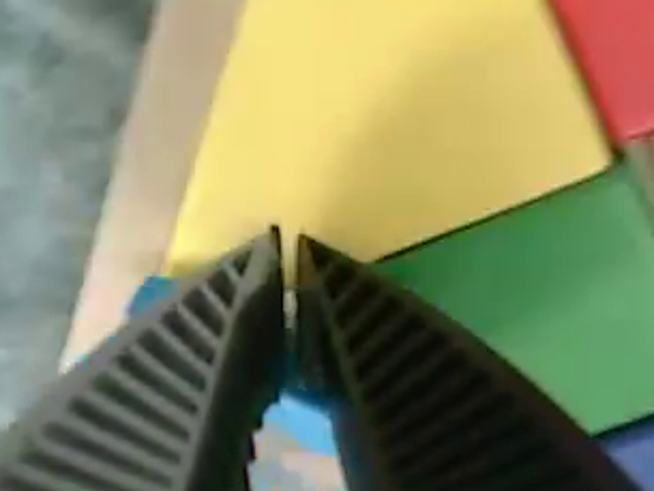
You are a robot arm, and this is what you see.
[request] What depth does the camera see the spot at pixel (134, 31) at?
a: 6 centimeters
b: 2 centimeters
c: 12 centimeters
d: 3 centimeters
[reply] c
[request] Is the camera closer to the spot at pixel (389, 232) than to the spot at pixel (457, 477)?
a: No
b: Yes
[reply] a
[request] Checking: how far is the spot at pixel (258, 5) from my camera right now?
a: 6 centimeters
b: 3 centimeters
c: 11 centimeters
[reply] c
[request] Please compare the spot at pixel (56, 211) and the spot at pixel (528, 50) and say which is nearer to the camera.
a: the spot at pixel (56, 211)
b: the spot at pixel (528, 50)
[reply] b
[request] how far the spot at pixel (258, 5) from the spot at pixel (56, 211)
a: 40 centimeters
b: 19 centimeters
c: 9 centimeters
d: 4 centimeters
[reply] d
[request] Determine whether the spot at pixel (421, 200) is positioned at a distance of less than 9 centimeters from the camera.
a: Yes
b: No
[reply] b
